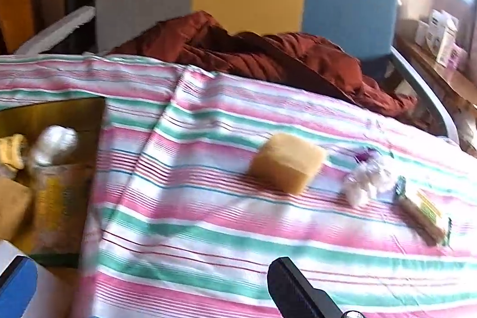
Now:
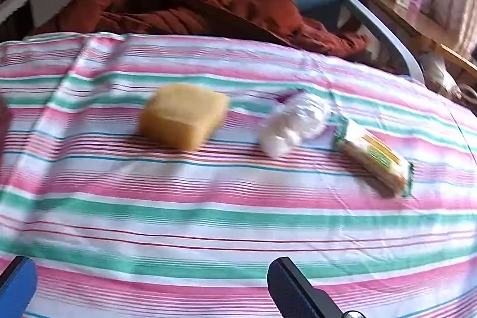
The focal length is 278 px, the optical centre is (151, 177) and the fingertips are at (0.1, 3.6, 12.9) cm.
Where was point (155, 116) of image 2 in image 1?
[273, 161]
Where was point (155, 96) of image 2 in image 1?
[268, 142]
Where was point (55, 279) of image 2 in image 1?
[182, 302]
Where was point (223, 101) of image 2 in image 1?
[323, 154]
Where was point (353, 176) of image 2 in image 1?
[408, 227]
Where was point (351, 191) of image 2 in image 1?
[407, 239]
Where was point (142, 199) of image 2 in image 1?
[259, 233]
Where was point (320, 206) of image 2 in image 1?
[386, 249]
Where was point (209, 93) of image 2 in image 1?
[313, 146]
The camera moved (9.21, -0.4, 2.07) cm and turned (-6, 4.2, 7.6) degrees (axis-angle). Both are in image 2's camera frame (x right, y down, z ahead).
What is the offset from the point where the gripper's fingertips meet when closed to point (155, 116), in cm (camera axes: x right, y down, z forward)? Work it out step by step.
Same point in image 1: (273, 161)
Lens distortion: too large to triangulate
Estimated depth ~ 23.9 cm
Right of the camera = (x - centre x) * depth / focal length = (155 - 151) * 23.9 / 278 = 0.3 cm
Down from the camera = (y - centre y) * depth / focal length = (116 - 177) * 23.9 / 278 = -5.2 cm
From the fingertips = (right, down, depth) - fingertips = (0.3, -5.2, 23.9) - (0.1, 3.6, 12.9) = (0.2, -8.8, 11.0) cm
Would the fingertips close on that exact spot? no
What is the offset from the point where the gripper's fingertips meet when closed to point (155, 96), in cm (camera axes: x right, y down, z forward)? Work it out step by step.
Same point in image 1: (268, 142)
Lens distortion: too large to triangulate
Estimated depth ~ 25.1 cm
Right of the camera ~ 0.4 cm
Down from the camera ~ -7.5 cm
From the fingertips = (right, down, depth) - fingertips = (0.4, -7.5, 25.1) - (0.1, 3.6, 12.9) = (0.3, -11.1, 12.2) cm
Would the fingertips close on that exact spot? no
